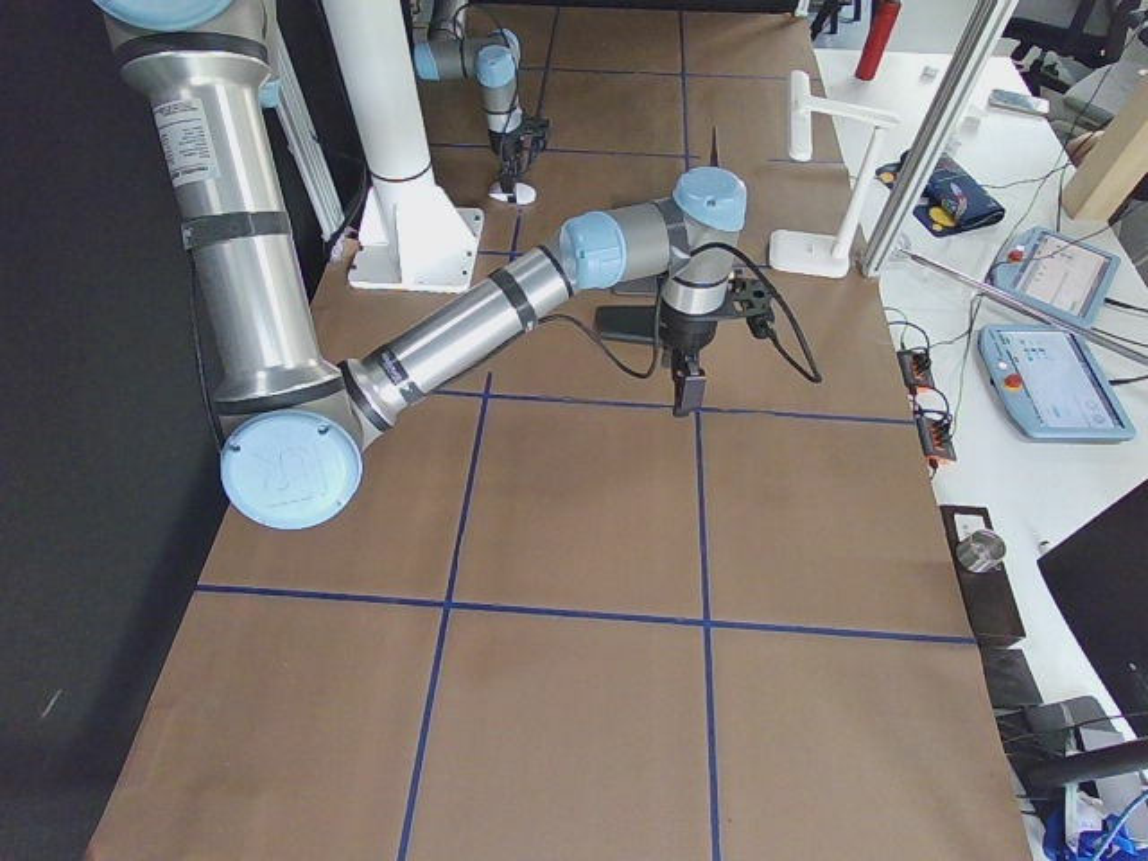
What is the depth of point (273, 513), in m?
0.600
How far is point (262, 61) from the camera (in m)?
0.565
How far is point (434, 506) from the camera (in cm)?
112.1
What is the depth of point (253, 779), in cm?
88.7
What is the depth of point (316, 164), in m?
1.312
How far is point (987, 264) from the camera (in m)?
1.581
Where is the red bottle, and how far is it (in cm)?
(881, 27), 200.7 cm
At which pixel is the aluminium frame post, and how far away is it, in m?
(872, 262), 1.409 m
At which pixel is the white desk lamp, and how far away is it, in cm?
(813, 253), 144.8 cm
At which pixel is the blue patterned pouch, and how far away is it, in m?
(953, 198), 1.716 m
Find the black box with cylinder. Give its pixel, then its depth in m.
(978, 549), 1.083 m
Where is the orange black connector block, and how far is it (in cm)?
(931, 409), 134.3 cm
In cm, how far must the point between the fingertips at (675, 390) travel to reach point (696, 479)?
27.4
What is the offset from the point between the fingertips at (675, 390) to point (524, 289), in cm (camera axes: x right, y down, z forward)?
-20.0, -11.0, -15.6
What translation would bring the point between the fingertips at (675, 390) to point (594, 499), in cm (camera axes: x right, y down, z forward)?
-10.7, 17.7, 19.5
